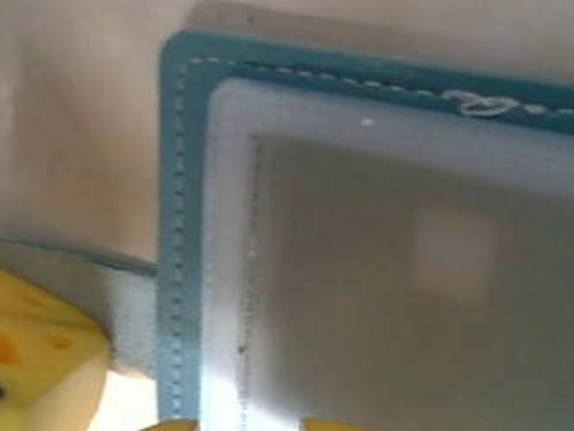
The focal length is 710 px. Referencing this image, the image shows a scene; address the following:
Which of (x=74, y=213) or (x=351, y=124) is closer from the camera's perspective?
(x=351, y=124)

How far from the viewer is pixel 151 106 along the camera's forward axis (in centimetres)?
10.6

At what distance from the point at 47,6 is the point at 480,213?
0.073 m

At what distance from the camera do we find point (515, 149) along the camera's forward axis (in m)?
0.080

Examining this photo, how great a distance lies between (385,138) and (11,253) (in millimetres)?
82

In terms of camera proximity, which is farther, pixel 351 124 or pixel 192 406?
pixel 192 406

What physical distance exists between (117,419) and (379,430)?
59 mm

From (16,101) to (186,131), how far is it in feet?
0.122

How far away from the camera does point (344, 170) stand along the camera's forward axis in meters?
0.090

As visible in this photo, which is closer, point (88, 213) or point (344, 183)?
point (344, 183)

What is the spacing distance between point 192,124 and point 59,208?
0.122 feet

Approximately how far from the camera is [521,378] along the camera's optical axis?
0.088 meters

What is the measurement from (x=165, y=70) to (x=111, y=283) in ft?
0.138

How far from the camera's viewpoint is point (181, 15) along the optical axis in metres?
0.098

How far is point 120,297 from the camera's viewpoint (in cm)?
12.4

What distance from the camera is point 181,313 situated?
111mm

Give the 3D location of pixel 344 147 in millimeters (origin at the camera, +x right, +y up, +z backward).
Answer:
(7, 9, -89)

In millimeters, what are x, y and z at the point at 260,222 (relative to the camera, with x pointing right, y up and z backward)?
(-4, -1, -99)

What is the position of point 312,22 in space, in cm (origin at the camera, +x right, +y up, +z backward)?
(0.3, 2.5, -8.9)

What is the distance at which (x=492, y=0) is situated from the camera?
0.259ft

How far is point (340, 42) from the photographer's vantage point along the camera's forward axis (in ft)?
0.290
